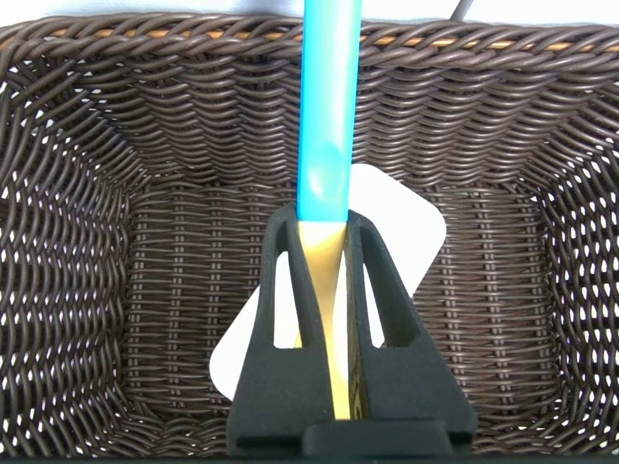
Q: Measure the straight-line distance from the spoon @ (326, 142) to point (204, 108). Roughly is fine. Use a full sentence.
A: The direct distance between the spoon @ (326, 142) and point (204, 108) works out to 0.09 m.
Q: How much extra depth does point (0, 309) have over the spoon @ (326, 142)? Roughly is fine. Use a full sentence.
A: The depth of point (0, 309) exceeds that of the spoon @ (326, 142) by 0.04 m.
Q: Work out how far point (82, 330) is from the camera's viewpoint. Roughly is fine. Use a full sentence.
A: From the viewpoint of this photo, point (82, 330) is 0.19 m away.
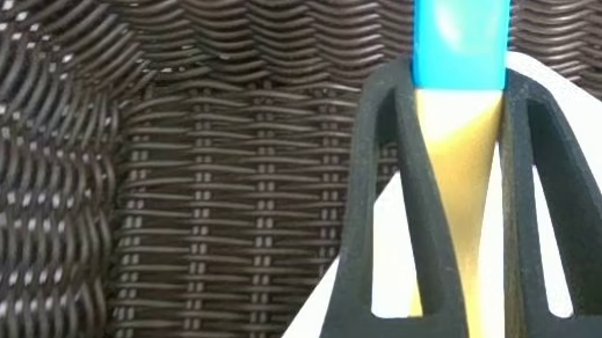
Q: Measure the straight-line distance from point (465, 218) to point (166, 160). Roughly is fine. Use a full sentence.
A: The direct distance between point (465, 218) and point (166, 160) works out to 0.15 m.
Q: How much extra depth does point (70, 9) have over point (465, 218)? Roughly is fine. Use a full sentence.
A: The depth of point (70, 9) exceeds that of point (465, 218) by 0.09 m.
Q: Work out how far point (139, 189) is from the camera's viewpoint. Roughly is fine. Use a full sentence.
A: From the viewpoint of this photo, point (139, 189) is 0.26 m away.
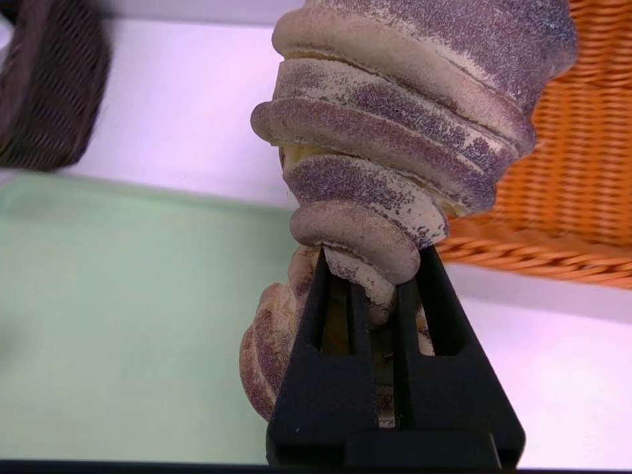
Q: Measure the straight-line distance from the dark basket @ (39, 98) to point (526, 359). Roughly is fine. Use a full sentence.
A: The direct distance between the dark basket @ (39, 98) and point (526, 359) works out to 0.39 m.
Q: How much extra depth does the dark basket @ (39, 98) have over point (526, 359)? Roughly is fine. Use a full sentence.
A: The depth of the dark basket @ (39, 98) exceeds that of point (526, 359) by 0.04 m.
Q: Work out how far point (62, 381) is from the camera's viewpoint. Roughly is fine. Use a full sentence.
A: From the viewpoint of this photo, point (62, 381) is 0.33 m away.
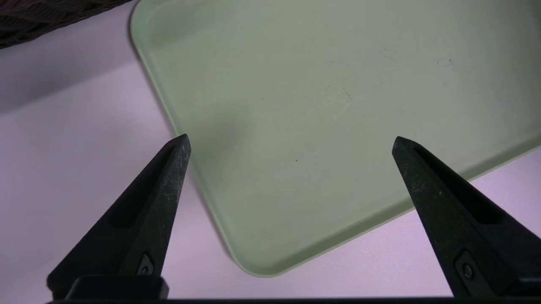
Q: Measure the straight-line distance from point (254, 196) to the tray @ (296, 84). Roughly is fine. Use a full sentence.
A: The direct distance between point (254, 196) and the tray @ (296, 84) works out to 0.11 m.
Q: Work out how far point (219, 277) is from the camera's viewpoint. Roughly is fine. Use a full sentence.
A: From the viewpoint of this photo, point (219, 277) is 0.25 m away.
